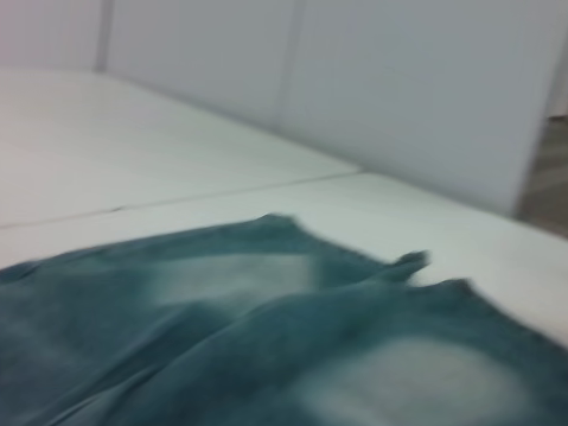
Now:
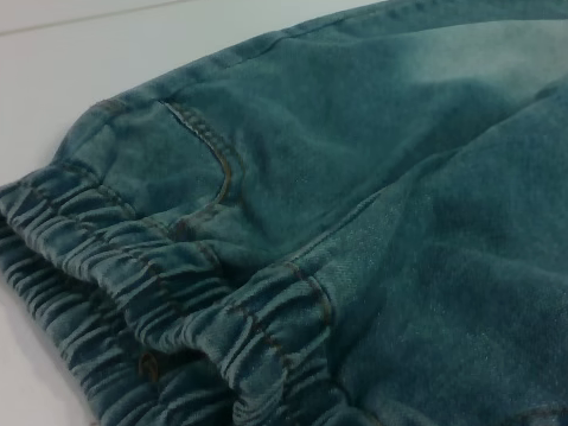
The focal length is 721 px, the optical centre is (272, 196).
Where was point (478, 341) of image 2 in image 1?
out of view
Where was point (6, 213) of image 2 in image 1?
out of view
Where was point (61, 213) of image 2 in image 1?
out of view
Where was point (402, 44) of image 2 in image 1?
[151, 272]
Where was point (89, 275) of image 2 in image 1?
out of view
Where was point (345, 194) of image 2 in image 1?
[64, 398]
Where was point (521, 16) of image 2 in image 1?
[264, 251]
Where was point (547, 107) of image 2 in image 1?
[248, 322]
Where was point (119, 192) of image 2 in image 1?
out of view
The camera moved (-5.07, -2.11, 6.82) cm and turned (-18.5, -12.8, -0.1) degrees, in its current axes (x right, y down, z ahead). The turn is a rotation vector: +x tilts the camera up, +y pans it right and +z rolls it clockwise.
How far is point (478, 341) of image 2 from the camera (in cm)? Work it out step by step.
In image 1: out of view, so can't triangulate
Depth: about 24.7 cm
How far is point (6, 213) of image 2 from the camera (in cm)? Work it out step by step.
In image 1: out of view, so can't triangulate
Depth: about 27.0 cm
